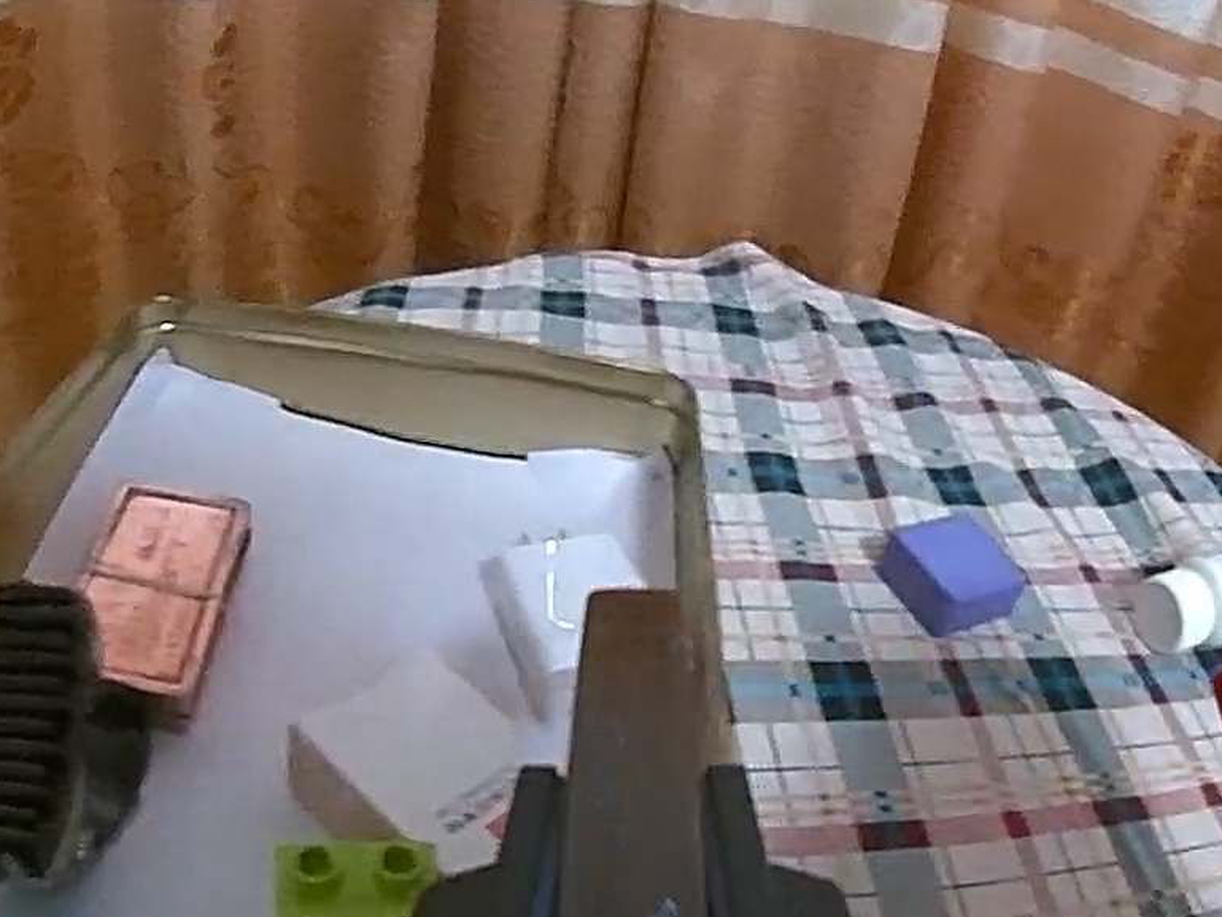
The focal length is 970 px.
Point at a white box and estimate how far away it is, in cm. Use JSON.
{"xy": [402, 755], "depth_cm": 20.8}
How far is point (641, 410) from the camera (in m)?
0.328
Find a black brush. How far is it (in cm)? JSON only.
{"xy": [21, 739], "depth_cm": 16.9}
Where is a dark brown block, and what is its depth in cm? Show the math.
Location: (641, 835)
Endpoints: (560, 886), (706, 886)
Apparent size = 706 − 560 = 146 px
Real size ≈ 1.5 cm
Distance from the camera = focal length × real size / apparent size = 970 × 1.5 / 146 = 10.0 cm
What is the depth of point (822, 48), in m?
0.544
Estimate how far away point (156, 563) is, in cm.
24.3
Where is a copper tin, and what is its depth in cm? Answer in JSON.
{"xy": [167, 580], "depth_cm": 24.0}
